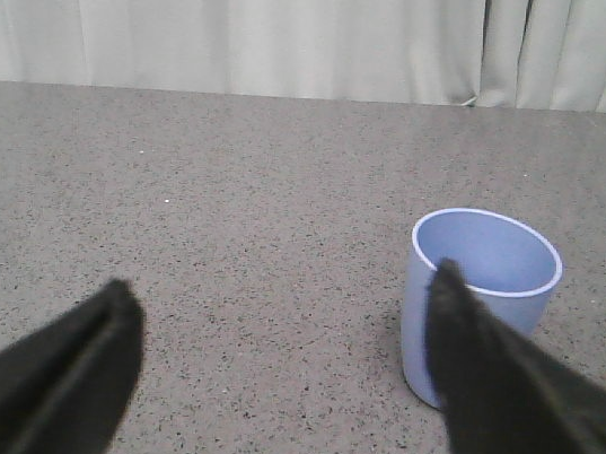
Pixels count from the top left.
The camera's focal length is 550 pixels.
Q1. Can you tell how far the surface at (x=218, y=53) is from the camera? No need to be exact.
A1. Roughly 716mm.

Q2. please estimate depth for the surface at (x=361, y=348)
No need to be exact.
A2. Roughly 381mm.

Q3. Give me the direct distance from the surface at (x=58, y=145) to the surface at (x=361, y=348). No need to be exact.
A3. Roughly 403mm.

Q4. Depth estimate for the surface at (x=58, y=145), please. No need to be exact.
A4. Roughly 588mm.

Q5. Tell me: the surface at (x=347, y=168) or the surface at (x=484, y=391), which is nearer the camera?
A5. The surface at (x=484, y=391).

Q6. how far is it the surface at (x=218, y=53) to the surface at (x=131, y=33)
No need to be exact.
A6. Roughly 110mm.

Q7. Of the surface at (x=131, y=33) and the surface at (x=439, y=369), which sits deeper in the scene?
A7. The surface at (x=131, y=33).

